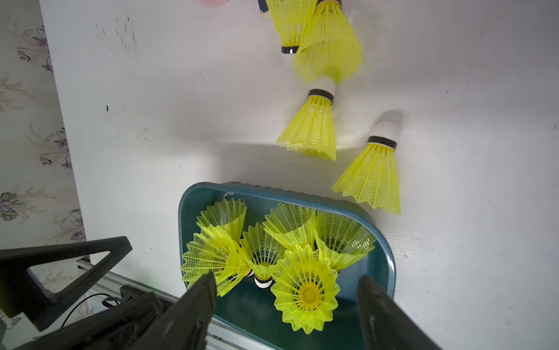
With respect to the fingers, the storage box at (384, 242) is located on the right.
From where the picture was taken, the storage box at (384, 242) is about 0.16 meters away.
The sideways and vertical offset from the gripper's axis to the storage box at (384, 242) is 0.08 meters to the right and 0.03 meters down.
